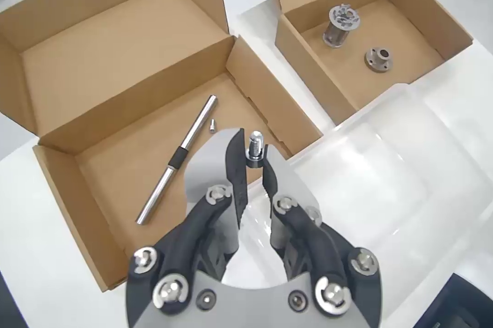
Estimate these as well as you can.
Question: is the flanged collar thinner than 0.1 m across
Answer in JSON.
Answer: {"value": true}

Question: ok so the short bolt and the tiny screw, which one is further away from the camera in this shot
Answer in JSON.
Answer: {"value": "tiny screw"}

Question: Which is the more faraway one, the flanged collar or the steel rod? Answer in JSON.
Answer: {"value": "flanged collar"}

